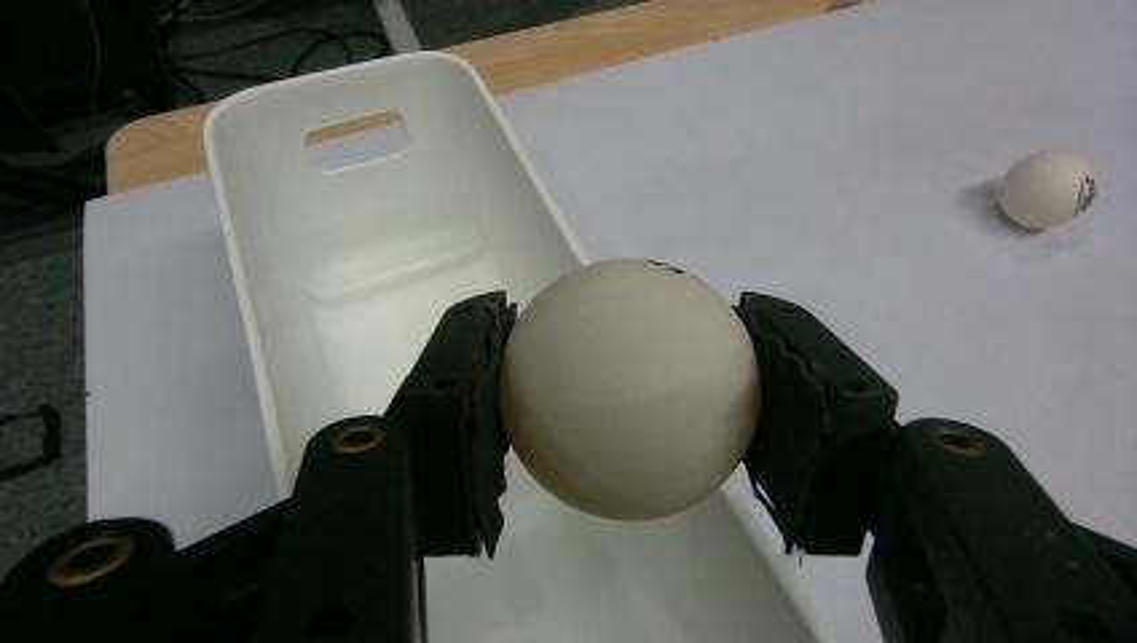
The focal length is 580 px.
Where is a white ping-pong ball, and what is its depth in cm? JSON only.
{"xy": [1047, 188], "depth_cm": 29.0}
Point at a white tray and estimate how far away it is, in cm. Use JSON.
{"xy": [382, 237], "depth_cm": 28.0}
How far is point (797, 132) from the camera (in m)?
0.35
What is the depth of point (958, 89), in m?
0.38
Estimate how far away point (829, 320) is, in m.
0.28
